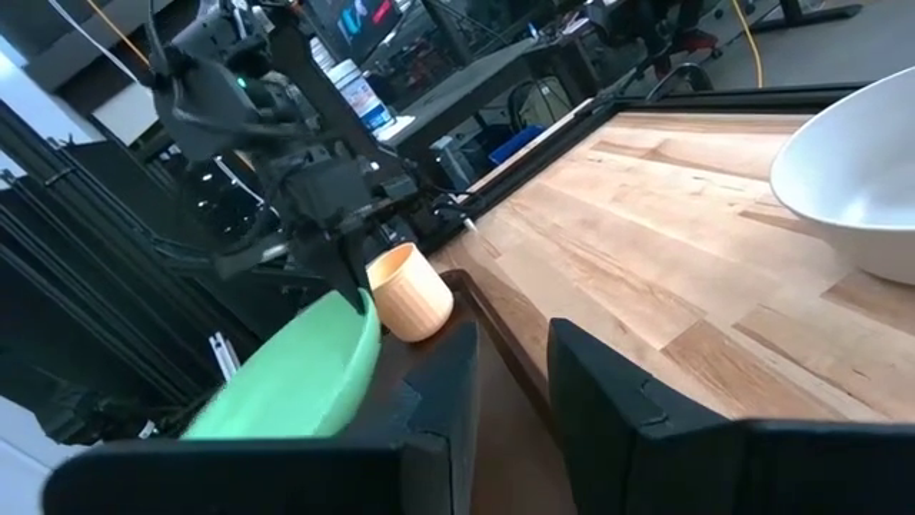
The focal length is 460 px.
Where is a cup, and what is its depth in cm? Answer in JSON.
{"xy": [415, 298], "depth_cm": 50.9}
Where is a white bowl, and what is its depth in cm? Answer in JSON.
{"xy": [844, 165], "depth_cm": 31.5}
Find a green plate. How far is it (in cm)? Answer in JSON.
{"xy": [290, 398], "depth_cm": 41.1}
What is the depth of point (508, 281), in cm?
53.8
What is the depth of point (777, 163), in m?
0.302
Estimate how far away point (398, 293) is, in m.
0.501
